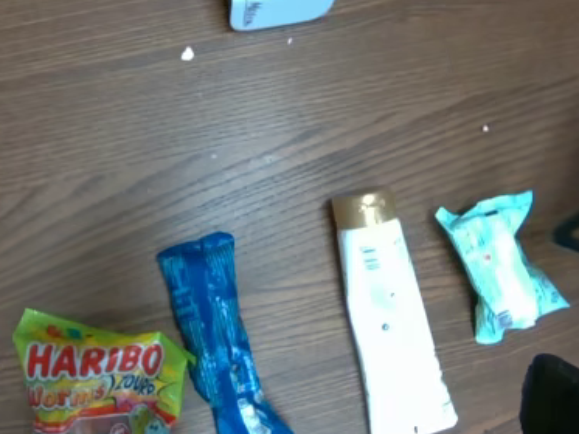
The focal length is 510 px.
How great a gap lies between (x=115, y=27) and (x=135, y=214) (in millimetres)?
158

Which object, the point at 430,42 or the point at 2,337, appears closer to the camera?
the point at 2,337

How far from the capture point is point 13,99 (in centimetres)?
38.5

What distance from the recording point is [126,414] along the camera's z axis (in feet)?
1.204

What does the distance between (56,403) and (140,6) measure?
0.318 m

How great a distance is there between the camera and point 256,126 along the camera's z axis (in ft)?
1.402

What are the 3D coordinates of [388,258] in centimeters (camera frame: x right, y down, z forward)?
(7.6, 3.2, 40.2)

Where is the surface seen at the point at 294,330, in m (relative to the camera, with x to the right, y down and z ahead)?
(0.003, 0.095, 0.426)

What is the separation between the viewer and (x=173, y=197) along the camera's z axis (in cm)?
40.9

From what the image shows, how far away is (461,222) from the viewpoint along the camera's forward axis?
43.6 centimetres

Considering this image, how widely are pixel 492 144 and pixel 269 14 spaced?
234 mm

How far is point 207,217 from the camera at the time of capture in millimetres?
415

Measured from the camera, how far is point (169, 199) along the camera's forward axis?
0.409 m

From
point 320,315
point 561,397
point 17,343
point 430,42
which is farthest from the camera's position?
point 430,42

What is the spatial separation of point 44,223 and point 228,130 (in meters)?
0.167

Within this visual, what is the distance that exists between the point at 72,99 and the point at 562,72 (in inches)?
17.63

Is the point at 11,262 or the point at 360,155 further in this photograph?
the point at 360,155

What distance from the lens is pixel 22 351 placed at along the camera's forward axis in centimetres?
35.5

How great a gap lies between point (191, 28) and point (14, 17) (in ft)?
0.472

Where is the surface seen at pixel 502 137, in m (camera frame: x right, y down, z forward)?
(0.194, -0.074, 0.476)

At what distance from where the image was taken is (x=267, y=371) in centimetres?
42.0

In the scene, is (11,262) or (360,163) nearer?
(11,262)

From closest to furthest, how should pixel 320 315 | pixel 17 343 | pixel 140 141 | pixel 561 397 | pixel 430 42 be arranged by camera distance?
1. pixel 561 397
2. pixel 17 343
3. pixel 140 141
4. pixel 320 315
5. pixel 430 42
